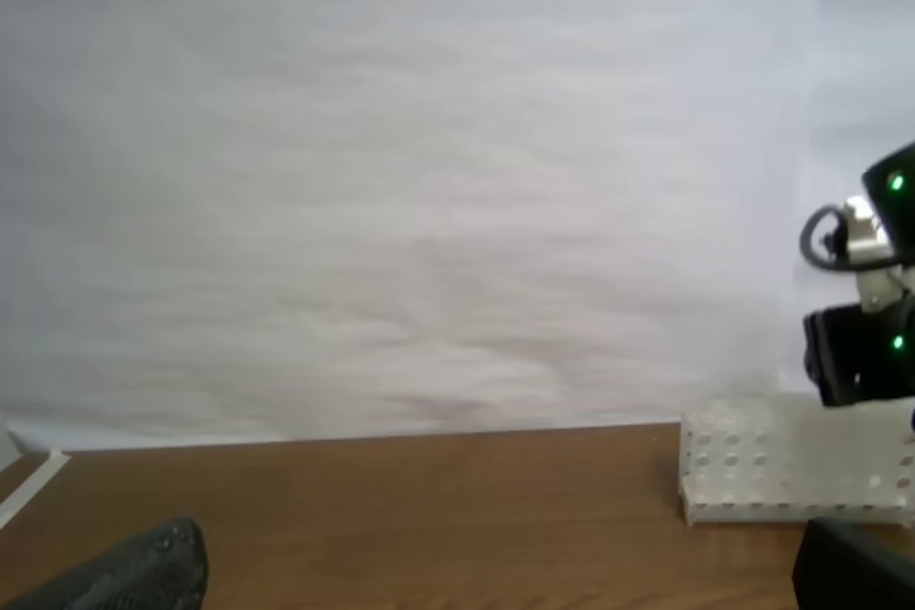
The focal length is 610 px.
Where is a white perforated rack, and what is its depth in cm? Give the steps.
Position in the image: (784, 461)
Edges: (803, 518), (804, 394)
Apparent span = √((804 - 803)² + (518 - 394)²) = 124 px
Actual span ≈ 10.3 cm
Depth = focal length × actual span / apparent span = 610 × 10.3 / 124 = 50.7 cm
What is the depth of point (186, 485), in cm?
61.9
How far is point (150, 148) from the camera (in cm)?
61.5
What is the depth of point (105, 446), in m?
0.722
